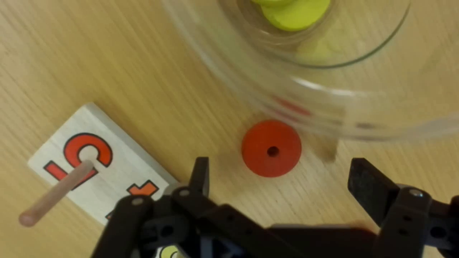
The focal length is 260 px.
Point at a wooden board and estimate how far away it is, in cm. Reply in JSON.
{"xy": [90, 138], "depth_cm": 15.3}
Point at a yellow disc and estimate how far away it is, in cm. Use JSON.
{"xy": [294, 16], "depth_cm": 13.6}
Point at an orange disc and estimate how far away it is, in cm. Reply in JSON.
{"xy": [271, 142], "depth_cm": 16.0}
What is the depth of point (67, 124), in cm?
15.0
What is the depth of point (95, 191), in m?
0.164
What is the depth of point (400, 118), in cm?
16.9
